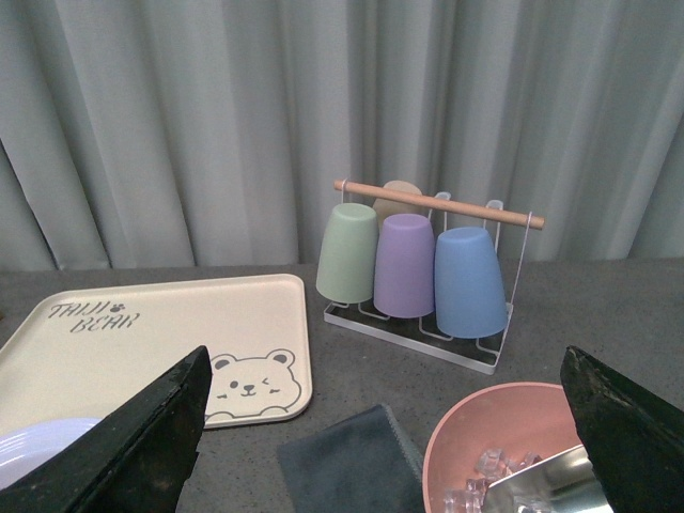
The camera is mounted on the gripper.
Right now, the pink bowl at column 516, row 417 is 32.1 centimeters from the gripper tips.
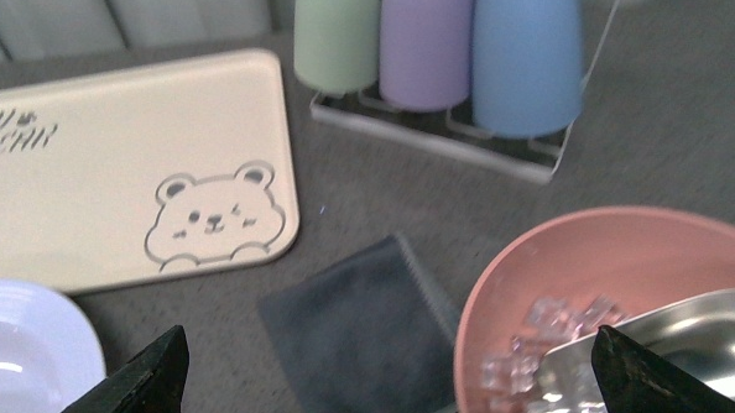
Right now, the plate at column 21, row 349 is 34.0 centimeters from the gripper tips.
